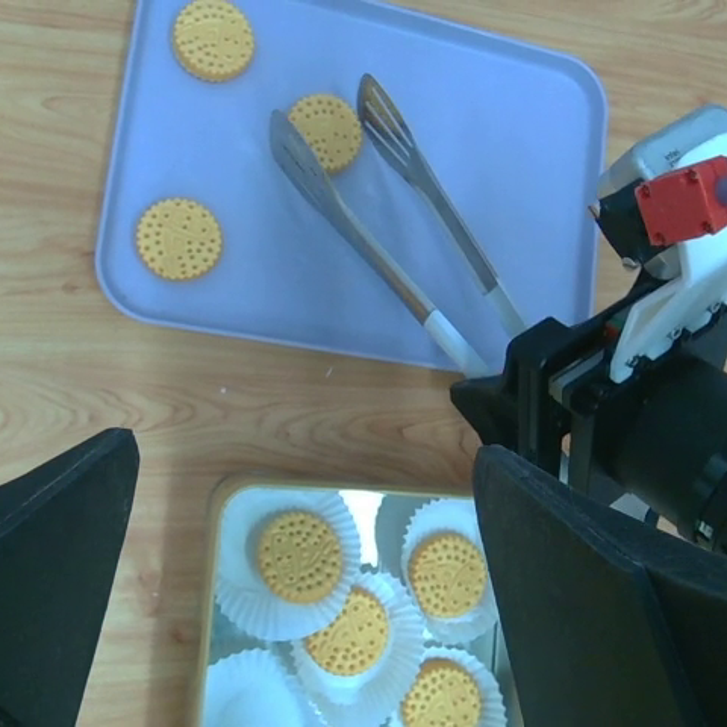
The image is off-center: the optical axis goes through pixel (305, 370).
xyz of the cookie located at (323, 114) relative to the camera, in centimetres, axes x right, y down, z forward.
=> (1.1, -15.5, 39.5)
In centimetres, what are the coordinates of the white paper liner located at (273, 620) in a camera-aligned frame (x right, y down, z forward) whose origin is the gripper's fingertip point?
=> (-1.6, 11.4, 19.5)
